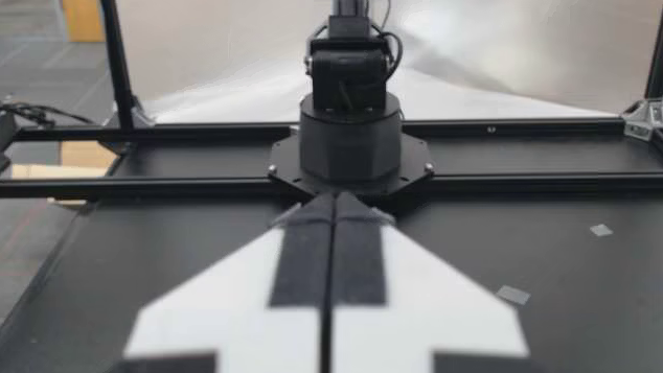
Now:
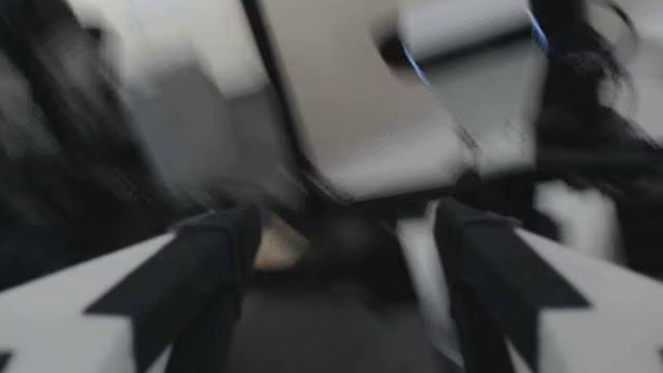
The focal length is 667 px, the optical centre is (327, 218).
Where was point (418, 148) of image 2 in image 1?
[220, 85]
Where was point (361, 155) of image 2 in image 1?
[169, 82]
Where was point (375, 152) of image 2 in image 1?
[183, 81]
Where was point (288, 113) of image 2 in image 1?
[112, 33]
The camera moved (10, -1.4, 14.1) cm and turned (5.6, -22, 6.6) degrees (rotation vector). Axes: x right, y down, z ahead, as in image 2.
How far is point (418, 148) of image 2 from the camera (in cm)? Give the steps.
Match in image 1: (220, 85)
Lens distortion: small
With the camera's turn undone = (220, 85) rotated by (-5.6, 22, -6.6) degrees = (468, 150)
Disparity in x = 468 - 418 = 50 px
Pixels from centre = 468 - 327 = 141 px
Depth = (focal length * move right - pixels from centre * move ahead) / disparity = (667 * 10 - 141 * 14.1) / 50 = (6670 - 1988.1) / 50 = 4681.9 / 50 = 93.6 cm
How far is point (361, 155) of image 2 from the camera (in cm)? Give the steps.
Match in image 1: (169, 82)
Lens distortion: small
With the camera's turn undone = (169, 82) rotated by (-5.6, 22, -6.6) degrees = (418, 155)
Disparity in x = 418 - 361 = 57 px
Pixels from centre = 418 - 327 = 91 px
Depth = (focal length * move right - pixels from centre * move ahead) / disparity = (667 * 10 - 91 * 14.1) / 57 = (6670 - 1283.1) / 57 = 5386.9 / 57 = 94.5 cm
